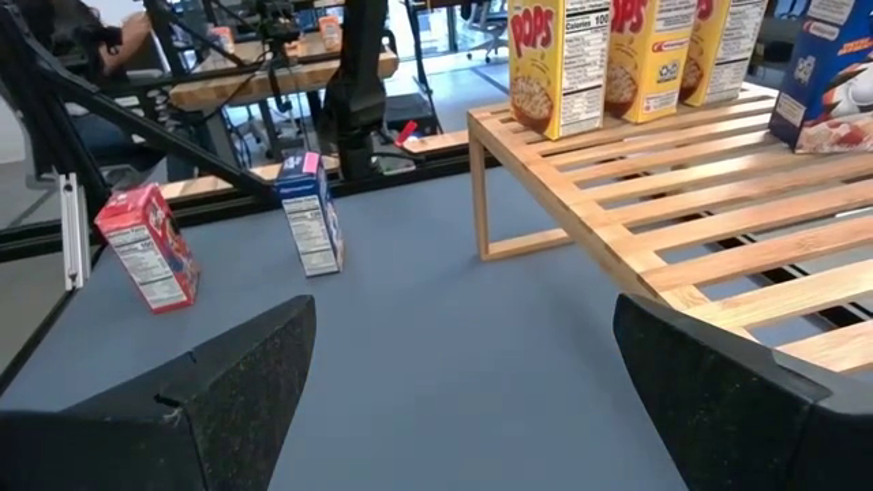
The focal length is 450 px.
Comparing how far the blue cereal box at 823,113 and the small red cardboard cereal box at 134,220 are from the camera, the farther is the small red cardboard cereal box.
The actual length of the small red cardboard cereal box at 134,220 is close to 13.3 cm.
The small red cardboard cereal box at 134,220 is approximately 6.8 cm in width.
